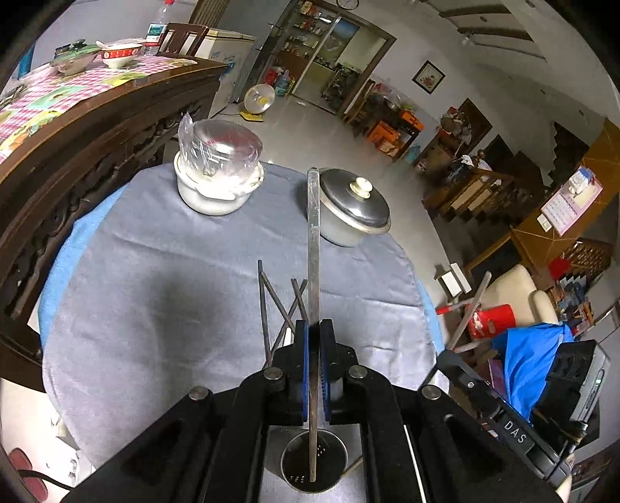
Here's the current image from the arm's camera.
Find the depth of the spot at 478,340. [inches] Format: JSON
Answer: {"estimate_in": 51.3}
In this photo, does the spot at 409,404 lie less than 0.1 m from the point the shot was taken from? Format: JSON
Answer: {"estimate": true}
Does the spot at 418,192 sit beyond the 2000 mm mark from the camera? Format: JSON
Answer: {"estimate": true}
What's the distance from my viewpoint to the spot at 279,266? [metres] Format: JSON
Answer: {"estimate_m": 0.450}
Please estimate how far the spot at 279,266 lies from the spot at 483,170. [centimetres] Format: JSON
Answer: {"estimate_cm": 326.2}
